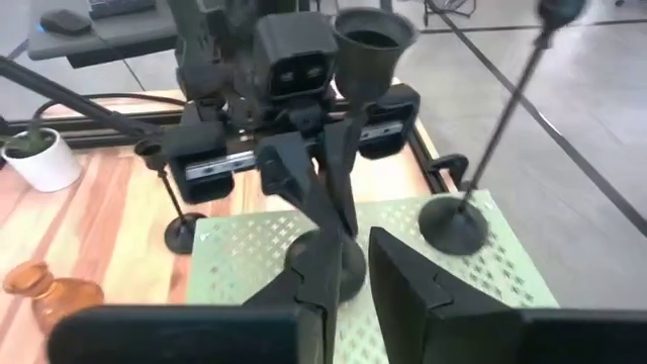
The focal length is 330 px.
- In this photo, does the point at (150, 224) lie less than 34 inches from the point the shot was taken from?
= yes
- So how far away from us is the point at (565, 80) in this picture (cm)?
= 246.5
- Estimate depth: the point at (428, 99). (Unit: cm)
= 228.1
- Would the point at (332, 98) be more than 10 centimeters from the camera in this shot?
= yes
